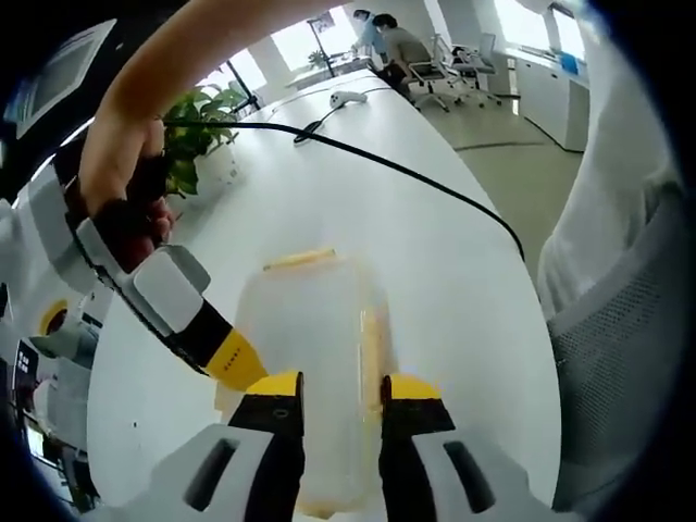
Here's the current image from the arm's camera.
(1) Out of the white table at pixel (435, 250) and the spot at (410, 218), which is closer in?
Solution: Between the white table at pixel (435, 250) and the spot at (410, 218), the one closer to the camera is the white table at pixel (435, 250).
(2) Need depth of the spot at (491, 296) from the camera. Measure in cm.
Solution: The spot at (491, 296) is at a depth of 17 centimetres.
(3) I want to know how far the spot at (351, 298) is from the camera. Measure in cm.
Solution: The distance between the lens and the spot at (351, 298) is 22 centimetres.
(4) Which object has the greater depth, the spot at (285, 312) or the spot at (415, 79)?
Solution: Checking the spot at (285, 312) against the spot at (415, 79), the farther from the camera turns out to be the spot at (415, 79).
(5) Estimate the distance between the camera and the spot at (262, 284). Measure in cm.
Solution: The range from the camera to the spot at (262, 284) is 28 centimetres.
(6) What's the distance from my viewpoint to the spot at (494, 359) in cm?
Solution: The camera depth at the spot at (494, 359) is 15 centimetres.
